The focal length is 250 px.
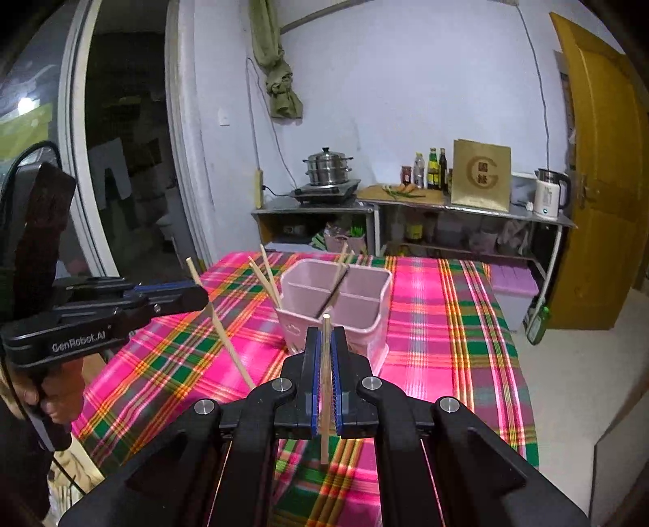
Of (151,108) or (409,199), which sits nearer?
(409,199)

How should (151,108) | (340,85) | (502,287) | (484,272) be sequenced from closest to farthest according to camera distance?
1. (484,272)
2. (502,287)
3. (340,85)
4. (151,108)

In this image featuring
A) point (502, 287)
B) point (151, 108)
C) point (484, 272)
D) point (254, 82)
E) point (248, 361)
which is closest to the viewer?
point (248, 361)

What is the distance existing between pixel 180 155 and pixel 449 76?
5.320 ft

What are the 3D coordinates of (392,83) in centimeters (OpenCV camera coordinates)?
(43.3, -116.6, 117.5)

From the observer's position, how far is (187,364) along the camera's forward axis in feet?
1.265

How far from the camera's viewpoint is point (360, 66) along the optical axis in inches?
46.53

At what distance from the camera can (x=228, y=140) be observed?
1.168 metres

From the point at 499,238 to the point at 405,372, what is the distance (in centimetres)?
133.9

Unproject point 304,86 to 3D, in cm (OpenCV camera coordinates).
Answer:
(-12.8, -128.4, 138.1)

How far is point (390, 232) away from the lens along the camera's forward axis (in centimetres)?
151.3

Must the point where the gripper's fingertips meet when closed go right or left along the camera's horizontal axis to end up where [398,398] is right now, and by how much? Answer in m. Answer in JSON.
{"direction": "right", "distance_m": 0.023}

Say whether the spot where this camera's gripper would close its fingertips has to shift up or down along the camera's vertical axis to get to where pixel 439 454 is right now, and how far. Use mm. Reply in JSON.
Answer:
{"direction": "down", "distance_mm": 16}

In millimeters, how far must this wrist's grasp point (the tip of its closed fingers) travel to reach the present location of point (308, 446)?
216

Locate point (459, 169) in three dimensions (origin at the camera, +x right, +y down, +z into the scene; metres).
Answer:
(0.620, -0.466, 0.944)

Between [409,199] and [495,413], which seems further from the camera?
[409,199]

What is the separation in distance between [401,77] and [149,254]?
3.293 m

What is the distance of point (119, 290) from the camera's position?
0.137 metres

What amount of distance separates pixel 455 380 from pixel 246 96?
1.632m

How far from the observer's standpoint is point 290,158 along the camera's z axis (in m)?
1.698

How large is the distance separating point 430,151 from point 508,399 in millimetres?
1432

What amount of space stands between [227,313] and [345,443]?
1.231ft

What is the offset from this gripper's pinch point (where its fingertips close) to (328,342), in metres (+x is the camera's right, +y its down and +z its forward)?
(0.001, -0.005, -0.019)

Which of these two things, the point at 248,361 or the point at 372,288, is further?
the point at 248,361

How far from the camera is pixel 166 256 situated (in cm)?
260.1

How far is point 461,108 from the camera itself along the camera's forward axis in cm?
108.4

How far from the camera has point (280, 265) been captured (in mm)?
694
